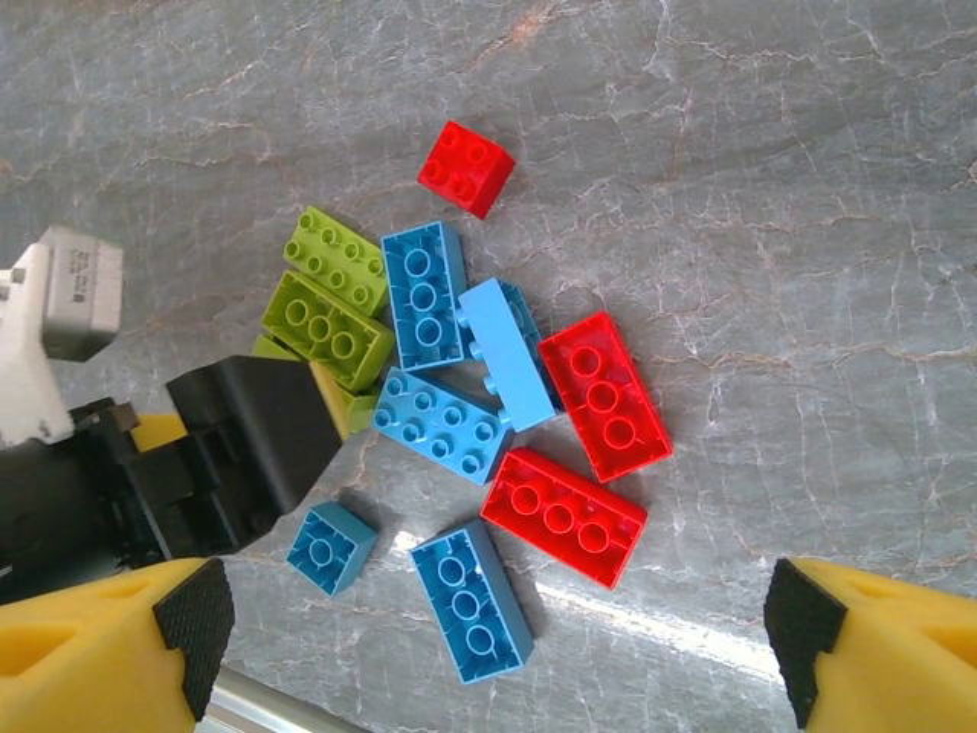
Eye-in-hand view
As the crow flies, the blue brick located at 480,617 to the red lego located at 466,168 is 20.3 cm.
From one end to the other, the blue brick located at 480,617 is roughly 6.3 cm.
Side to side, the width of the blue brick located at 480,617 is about 3.6 cm.
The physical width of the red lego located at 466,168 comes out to 3.6 cm.
